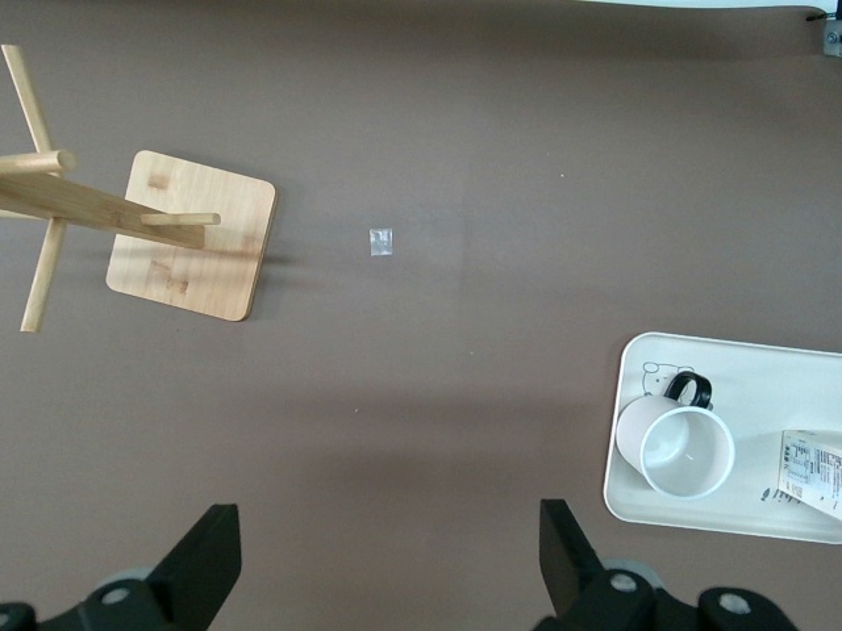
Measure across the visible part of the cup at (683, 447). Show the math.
True size ≈ 10.9 cm
Edges: (652, 396), (710, 492)
Size in the image = √((710 - 652)² + (492 - 396)²) = 112 px
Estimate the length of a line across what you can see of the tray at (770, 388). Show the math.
True size ≈ 21.9 cm
Edges: (720, 530), (741, 343)
Size in the image = √((741 - 720)² + (530 - 343)²) = 188 px
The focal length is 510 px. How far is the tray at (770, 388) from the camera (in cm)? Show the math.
Distance from the camera = focal length × true size / size in the image = 510 × 21.9 / 188 = 59.4 cm
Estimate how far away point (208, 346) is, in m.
0.58
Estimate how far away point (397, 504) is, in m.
0.59
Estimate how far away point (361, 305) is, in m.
0.58
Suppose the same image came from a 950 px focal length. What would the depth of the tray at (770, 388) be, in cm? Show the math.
Distance from the camera = focal length × true size / size in the image = 950 × 21.9 / 188 = 110.7 cm
